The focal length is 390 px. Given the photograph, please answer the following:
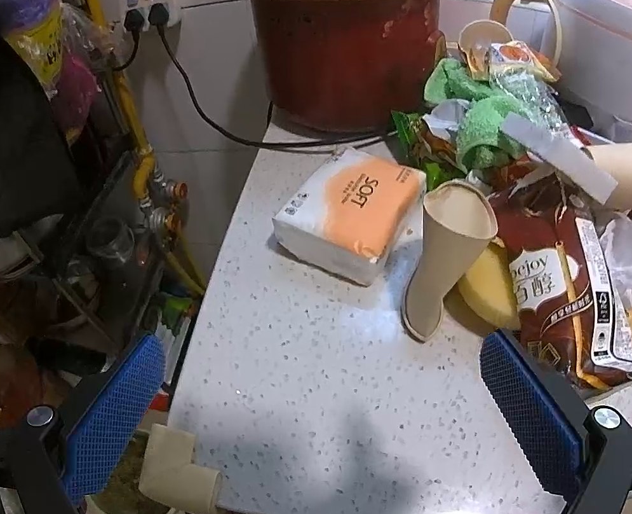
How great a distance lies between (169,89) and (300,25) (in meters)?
0.41

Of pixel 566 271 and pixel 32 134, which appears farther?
pixel 32 134

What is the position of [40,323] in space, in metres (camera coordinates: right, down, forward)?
(-0.678, 0.177, 0.784)

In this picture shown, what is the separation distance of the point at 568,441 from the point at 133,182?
30.04 inches

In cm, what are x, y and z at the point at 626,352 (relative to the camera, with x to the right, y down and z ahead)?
(20.5, 6.9, 19.4)

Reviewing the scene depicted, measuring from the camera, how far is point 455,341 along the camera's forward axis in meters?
0.27

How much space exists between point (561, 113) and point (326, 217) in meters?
0.25

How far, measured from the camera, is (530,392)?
0.08 metres

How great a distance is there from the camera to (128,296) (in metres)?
0.83

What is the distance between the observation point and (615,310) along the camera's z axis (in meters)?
0.20

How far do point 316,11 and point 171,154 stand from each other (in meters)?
0.54

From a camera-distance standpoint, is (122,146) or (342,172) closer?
(342,172)

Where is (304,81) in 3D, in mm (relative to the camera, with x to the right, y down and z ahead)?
(-13, -182, 379)

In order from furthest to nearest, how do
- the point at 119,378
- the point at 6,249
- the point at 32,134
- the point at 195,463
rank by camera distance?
the point at 6,249, the point at 32,134, the point at 195,463, the point at 119,378

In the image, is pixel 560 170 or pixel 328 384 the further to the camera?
pixel 328 384

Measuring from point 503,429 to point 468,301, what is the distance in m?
0.09

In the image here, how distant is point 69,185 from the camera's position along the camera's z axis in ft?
1.09

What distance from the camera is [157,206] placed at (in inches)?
30.47

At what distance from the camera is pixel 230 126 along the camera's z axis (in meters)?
0.69

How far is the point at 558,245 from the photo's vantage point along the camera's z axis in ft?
0.72

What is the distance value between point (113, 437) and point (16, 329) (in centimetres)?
97.3

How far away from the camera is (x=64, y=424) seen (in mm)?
67

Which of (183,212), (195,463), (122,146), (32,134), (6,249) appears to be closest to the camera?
(195,463)
